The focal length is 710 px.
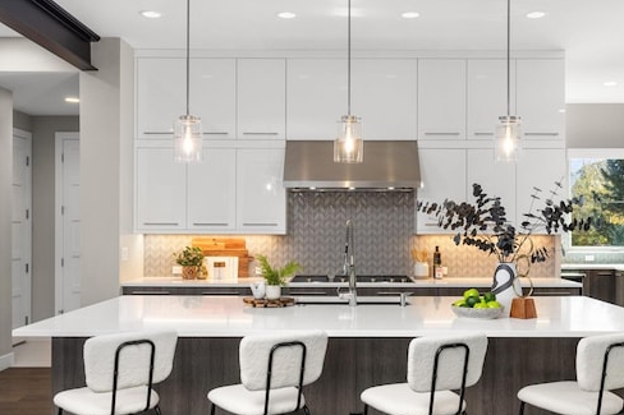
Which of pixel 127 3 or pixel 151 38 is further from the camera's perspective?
pixel 151 38

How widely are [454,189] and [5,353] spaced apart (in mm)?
4401

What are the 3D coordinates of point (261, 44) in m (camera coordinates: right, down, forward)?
(-0.42, -1.37, 6.01)

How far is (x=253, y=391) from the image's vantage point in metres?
2.98

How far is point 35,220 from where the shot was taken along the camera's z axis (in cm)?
846

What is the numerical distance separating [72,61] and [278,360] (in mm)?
3732

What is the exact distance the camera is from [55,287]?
333 inches

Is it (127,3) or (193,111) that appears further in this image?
(193,111)

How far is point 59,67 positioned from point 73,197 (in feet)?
9.16

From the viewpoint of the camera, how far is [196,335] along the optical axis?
10.4 ft

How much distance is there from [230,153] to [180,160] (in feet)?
7.28

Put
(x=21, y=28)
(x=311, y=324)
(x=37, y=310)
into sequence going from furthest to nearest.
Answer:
(x=37, y=310) > (x=21, y=28) > (x=311, y=324)

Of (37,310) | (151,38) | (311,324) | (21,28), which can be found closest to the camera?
(311,324)

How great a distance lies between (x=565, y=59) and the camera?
6.28 meters

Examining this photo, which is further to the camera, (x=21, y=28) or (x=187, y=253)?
(x=187, y=253)

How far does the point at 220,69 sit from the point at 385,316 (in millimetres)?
3349

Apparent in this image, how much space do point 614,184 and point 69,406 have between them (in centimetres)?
737

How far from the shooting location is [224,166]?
620 cm

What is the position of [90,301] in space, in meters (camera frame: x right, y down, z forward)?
(-1.82, 0.78, 5.89)

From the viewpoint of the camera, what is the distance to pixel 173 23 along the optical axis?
216 inches

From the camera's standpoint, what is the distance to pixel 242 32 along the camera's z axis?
569 centimetres

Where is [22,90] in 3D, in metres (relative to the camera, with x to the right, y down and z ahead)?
(-2.72, -1.10, 6.84)

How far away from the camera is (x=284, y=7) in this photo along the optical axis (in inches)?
199
